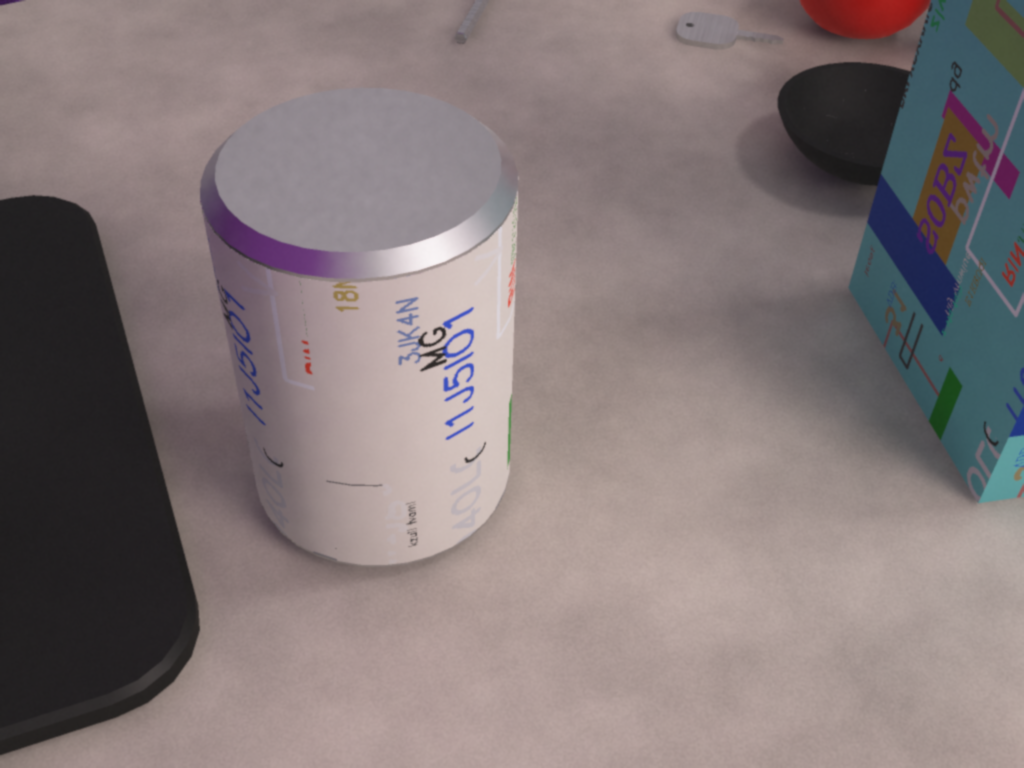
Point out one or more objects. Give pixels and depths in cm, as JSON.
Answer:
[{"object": "can", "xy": [369, 317], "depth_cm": 26.3}]

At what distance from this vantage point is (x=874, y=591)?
0.330 m

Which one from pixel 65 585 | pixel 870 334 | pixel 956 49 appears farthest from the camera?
pixel 870 334

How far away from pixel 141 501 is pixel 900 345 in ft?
0.785

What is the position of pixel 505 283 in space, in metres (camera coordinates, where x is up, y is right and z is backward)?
(0.024, -0.002, -0.286)

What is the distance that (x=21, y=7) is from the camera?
1.806 feet

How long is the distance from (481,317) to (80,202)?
0.761ft

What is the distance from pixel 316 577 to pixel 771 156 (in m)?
0.260

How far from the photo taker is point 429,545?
12.80 inches

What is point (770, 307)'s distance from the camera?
1.355 ft

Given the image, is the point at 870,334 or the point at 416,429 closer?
the point at 416,429

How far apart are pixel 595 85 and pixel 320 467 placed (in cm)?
27.3

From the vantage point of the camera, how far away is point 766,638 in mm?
318

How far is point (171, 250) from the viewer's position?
0.428 m

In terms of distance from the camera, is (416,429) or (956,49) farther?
(956,49)

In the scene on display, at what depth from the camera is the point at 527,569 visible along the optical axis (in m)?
0.332

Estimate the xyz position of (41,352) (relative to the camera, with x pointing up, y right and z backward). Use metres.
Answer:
(0.010, -0.147, -0.375)

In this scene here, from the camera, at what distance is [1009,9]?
30.8cm
